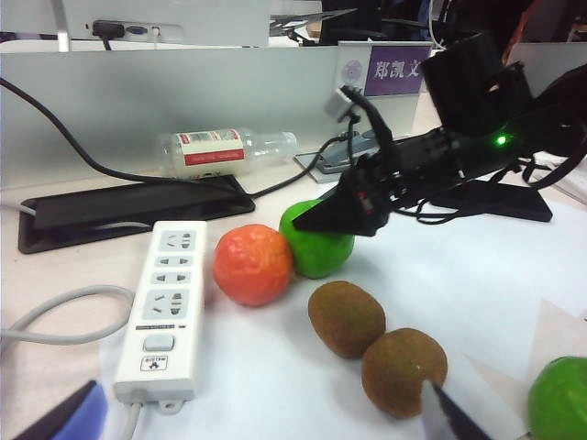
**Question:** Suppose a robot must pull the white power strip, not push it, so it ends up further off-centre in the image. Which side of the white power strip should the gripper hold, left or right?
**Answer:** Left.

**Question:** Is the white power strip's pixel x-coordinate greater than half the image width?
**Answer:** No.

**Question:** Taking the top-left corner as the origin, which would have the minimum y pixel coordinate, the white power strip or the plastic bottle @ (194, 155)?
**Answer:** The plastic bottle.

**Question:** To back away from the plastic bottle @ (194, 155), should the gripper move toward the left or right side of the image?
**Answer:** Right.

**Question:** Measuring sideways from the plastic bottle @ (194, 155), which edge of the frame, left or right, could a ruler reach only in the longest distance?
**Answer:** Right.

